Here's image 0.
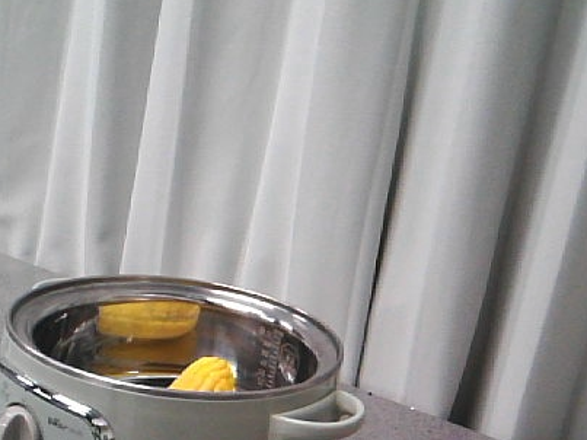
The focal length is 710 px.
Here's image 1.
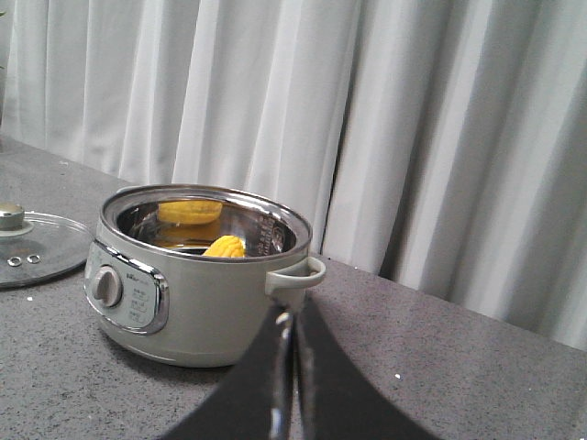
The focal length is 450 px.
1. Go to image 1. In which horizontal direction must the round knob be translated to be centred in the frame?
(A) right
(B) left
(A) right
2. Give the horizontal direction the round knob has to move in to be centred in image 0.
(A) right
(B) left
(A) right
